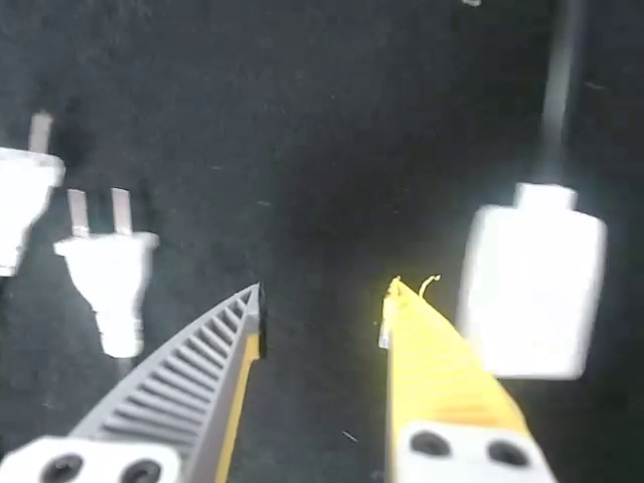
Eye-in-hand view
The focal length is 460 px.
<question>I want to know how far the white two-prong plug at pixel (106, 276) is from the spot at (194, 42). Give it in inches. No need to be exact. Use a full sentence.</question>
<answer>The estimated distance from the spot at (194, 42) to the white two-prong plug at pixel (106, 276) is 3 inches.</answer>
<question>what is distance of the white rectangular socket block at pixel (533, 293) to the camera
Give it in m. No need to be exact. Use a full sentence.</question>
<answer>In this image, the depth of the white rectangular socket block at pixel (533, 293) is roughly 0.12 meters.</answer>
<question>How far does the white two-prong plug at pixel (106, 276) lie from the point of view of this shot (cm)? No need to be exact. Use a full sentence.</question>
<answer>The estimated depth of the white two-prong plug at pixel (106, 276) from the camera is 13 centimeters.</answer>
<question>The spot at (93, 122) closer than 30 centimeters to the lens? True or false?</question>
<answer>True.</answer>
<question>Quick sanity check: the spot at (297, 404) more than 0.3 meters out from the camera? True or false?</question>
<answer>False.</answer>
